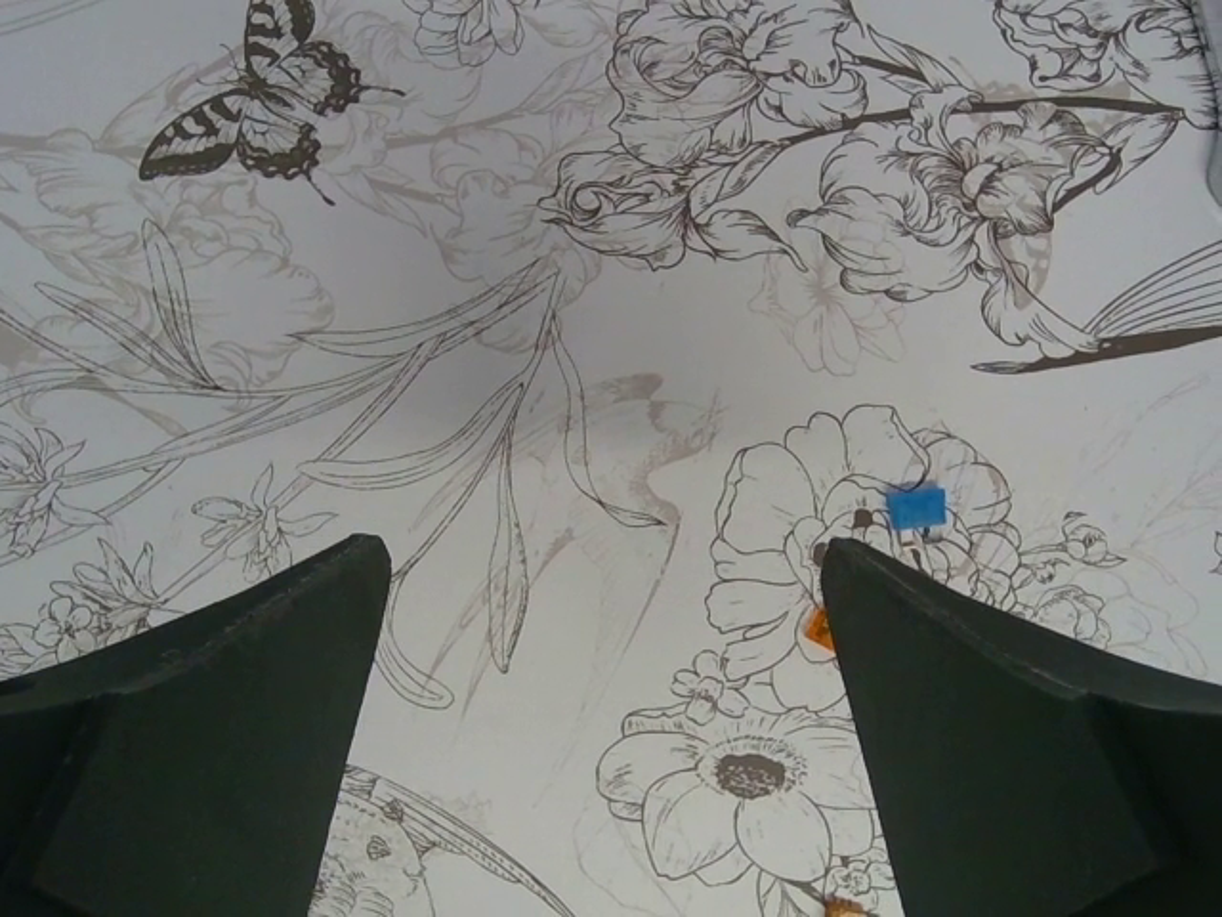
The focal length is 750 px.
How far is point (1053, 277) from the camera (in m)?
0.260
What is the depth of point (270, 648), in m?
0.100
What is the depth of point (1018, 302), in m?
0.259
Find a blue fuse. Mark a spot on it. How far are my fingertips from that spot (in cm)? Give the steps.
Where the fingertips would meet: pixel (580, 551), depth ~ 15.0 cm
Blue fuse: pixel (919, 507), depth ~ 25.1 cm
Ahead = object depth - fingertip depth = 25.1 - 15.0 = 10.1 cm
Right of the fingertips ~ 11.0 cm
Down from the fingertips ~ -0.2 cm
Distance = sqrt(ahead**2 + right**2 + down**2) = sqrt(10.1**2 + 11.0**2 + (-0.2)**2) = 14.9 cm
